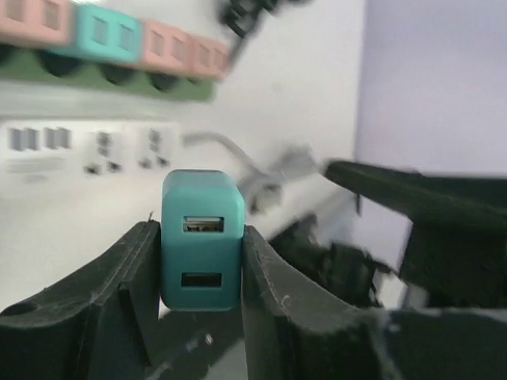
After the wrist spins the camera half a turn around its viewing axis, where would the white USB socket block @ (26,156) be relative to the teal plug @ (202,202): left or right?
right
Were the teal plug and the white USB socket block @ (26,156) swapped, would the camera then see the teal plug to the right or left of the white USB socket block @ (26,156)?
left
By the rule that equal-sized things look smaller with distance, which of two equal-sized objects at these positions would seem largest, the white USB socket block @ (26,156) or the teal plug?
the teal plug
Would the camera flash's light be weaker by the time it reached the white USB socket block @ (26,156) than at the teal plug?
yes
